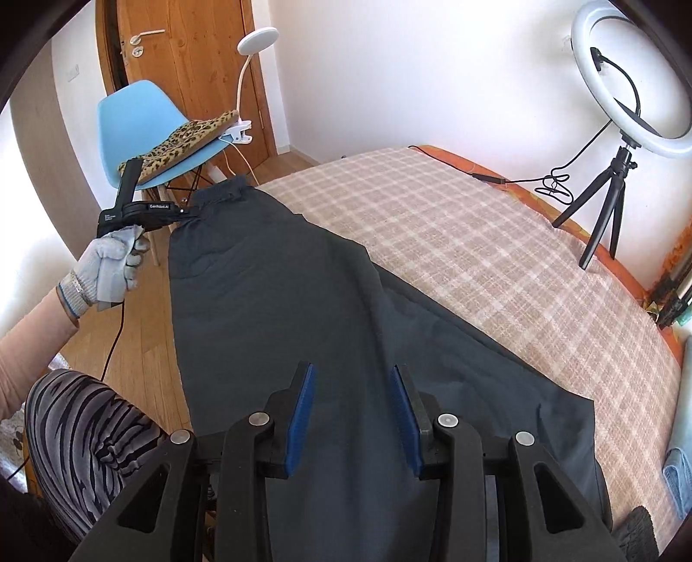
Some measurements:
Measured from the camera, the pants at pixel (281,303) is 25.7 cm away.
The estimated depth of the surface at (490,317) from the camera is 24.2 cm.
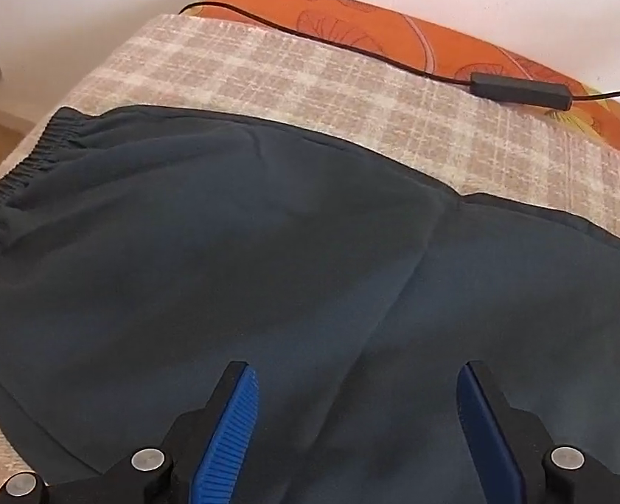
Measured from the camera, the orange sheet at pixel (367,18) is 32.4 cm away.
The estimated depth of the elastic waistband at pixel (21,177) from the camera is 18.8 cm.
